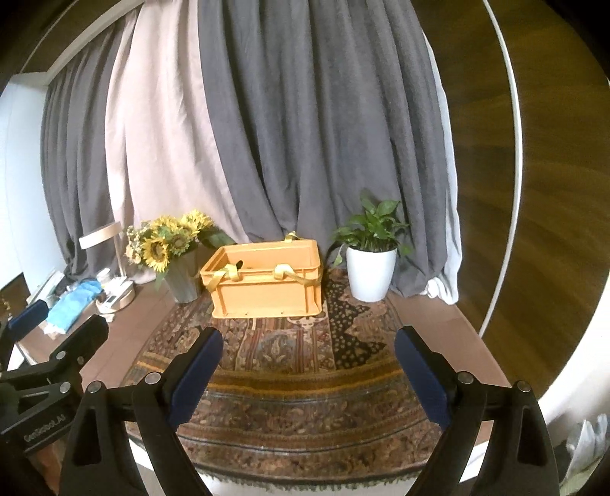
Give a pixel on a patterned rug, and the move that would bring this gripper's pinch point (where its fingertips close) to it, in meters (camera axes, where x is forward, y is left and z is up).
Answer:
(297, 381), offset (0.281, 0.020, -0.192)

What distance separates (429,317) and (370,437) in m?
0.37

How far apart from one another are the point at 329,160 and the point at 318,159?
9.6 cm

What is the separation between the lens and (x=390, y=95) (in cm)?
46.3

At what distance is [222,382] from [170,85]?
0.86 meters

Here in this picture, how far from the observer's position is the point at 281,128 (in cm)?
61.4

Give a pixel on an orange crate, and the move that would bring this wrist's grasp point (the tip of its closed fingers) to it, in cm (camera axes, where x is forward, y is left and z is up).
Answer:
(267, 288), offset (43.4, 10.0, -2.7)

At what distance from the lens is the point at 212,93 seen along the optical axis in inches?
22.17

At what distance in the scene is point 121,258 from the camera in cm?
74.3

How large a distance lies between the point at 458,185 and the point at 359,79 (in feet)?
1.27

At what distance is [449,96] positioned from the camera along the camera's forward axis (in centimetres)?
44.4

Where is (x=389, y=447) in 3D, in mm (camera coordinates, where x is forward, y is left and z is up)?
(264, -126, -287)

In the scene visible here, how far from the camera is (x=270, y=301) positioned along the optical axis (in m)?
0.58

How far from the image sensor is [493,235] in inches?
16.03

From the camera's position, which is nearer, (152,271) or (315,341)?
(315,341)

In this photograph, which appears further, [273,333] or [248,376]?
[273,333]

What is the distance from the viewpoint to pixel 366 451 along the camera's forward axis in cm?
26.4

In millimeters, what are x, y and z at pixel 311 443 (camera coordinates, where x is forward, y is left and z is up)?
(288, -6, -284)

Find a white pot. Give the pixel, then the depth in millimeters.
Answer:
[371, 262], 577 millimeters

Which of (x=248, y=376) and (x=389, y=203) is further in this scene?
(x=389, y=203)
